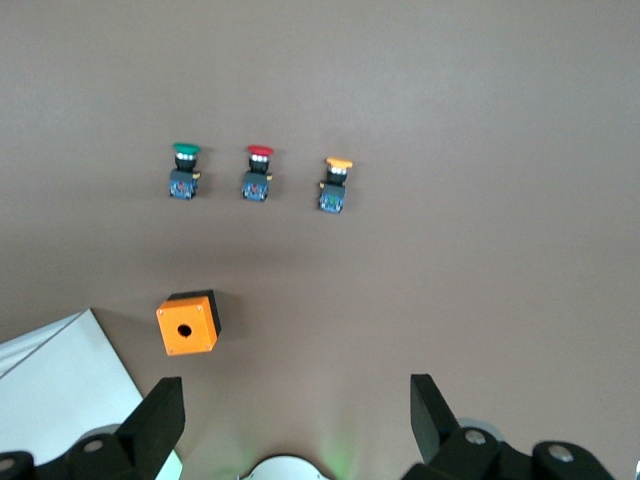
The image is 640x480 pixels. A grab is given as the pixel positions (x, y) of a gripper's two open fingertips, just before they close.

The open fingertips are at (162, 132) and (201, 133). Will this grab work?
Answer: No

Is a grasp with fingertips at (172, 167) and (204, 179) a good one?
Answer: Yes

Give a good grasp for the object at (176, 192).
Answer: [[168, 167], [207, 175]]

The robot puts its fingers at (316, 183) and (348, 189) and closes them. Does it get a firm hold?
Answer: Yes

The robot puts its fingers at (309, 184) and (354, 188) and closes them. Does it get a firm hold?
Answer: Yes

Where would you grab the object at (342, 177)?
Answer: [[314, 180], [351, 188]]

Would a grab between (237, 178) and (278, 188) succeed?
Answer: Yes

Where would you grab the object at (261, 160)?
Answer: [[242, 168], [279, 176]]

